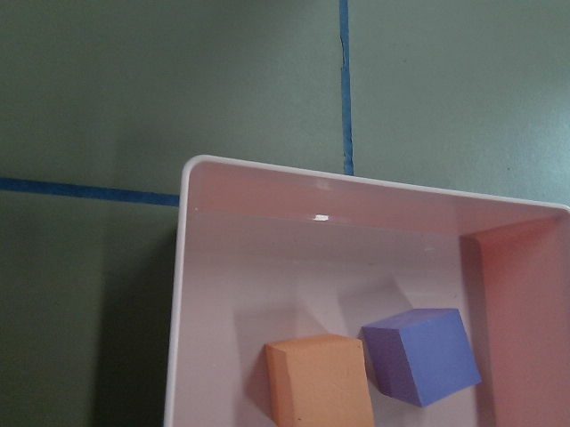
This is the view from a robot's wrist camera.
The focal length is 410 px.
Question: I'd like the distance from the camera to point 494,314. Measure in centimeters.
Answer: 41.5 cm

Question: Along the viewing direction, how far away is point 105,102 (centimeters)?
Answer: 35.6 cm

Question: is point 386,124 more distant from the lens than point 143,200
Answer: Yes

Question: Is point 532,249 set back farther from the camera than point 428,357?
Answer: Yes

Question: What's the camera depth reading for point 84,124 (centimeters)?
Answer: 34.6 cm

Question: distance from point 84,124 to point 105,102 (centimeters)?
Answer: 2.7 cm

